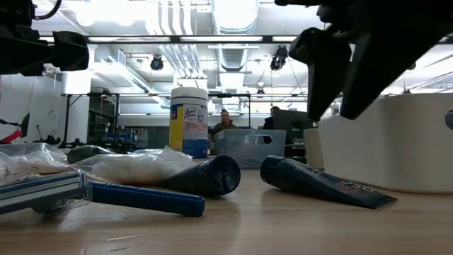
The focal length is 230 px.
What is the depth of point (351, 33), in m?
0.20
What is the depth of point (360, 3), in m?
0.15
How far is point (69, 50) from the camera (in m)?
0.34
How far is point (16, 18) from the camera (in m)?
0.33
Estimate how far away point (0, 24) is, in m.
0.32
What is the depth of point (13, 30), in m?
0.34
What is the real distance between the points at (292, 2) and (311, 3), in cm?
1.8
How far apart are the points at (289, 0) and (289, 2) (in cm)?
0.3
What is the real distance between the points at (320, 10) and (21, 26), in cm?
41.0
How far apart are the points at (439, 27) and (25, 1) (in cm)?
47.1
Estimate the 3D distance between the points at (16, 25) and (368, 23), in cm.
44.2
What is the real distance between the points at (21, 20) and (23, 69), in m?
0.10
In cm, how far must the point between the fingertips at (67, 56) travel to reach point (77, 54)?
2.7
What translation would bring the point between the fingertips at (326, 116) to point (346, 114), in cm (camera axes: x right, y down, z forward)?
0.1, 0.0, -2.9
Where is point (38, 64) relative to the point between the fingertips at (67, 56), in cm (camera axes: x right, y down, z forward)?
-2.2, 1.6, -2.1
